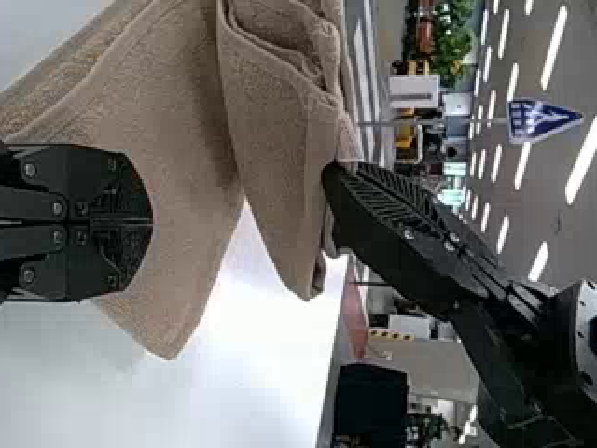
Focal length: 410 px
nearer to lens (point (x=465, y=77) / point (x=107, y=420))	point (x=107, y=420)
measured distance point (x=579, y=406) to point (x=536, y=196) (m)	6.92
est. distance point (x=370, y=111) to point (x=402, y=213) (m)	6.07
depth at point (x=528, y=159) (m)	6.52
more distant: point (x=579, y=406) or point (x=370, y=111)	point (x=370, y=111)
